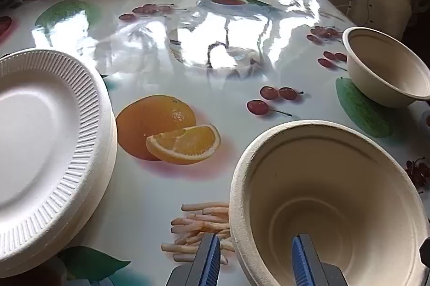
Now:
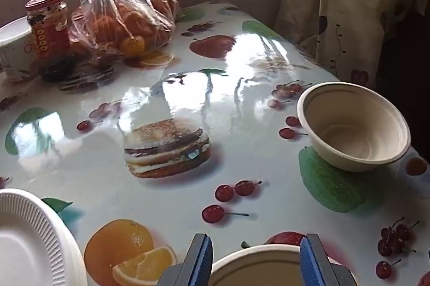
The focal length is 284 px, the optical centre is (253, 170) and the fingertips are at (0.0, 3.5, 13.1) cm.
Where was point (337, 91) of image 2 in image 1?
[374, 38]
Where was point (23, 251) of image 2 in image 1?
[46, 108]
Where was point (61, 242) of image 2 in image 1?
[101, 98]
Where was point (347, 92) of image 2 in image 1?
[382, 42]
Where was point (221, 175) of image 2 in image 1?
[265, 79]
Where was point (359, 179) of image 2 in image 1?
[388, 114]
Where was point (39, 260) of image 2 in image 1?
[65, 115]
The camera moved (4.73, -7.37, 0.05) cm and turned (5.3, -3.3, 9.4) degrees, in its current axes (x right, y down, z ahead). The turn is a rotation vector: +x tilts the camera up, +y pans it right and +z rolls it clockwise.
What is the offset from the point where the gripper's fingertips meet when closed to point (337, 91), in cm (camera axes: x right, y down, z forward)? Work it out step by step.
Match in image 1: (374, 38)
Lens distortion: too large to triangulate
Estimated depth ≈ 33.0 cm
Right of the camera ≈ 10.4 cm
Down from the camera ≈ -9.8 cm
Offset = (right, down, depth) - fingertips = (10.4, -9.8, 33.0) - (0.0, 3.5, 13.1) = (10.4, -13.3, 19.9) cm
Is that point where the fingertips would close? no
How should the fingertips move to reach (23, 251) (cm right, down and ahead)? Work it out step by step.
Match in image 1: (46, 108)
Lens distortion: too large to triangulate
Estimated depth ≈ 17.2 cm
Right of the camera ≈ -19.3 cm
Down from the camera ≈ 6.8 cm
Offset = (right, down, depth) - fingertips = (-19.3, 6.8, 17.2) - (0.0, 3.5, 13.1) = (-19.3, 3.3, 4.1) cm
Is that point where the fingertips would close? no
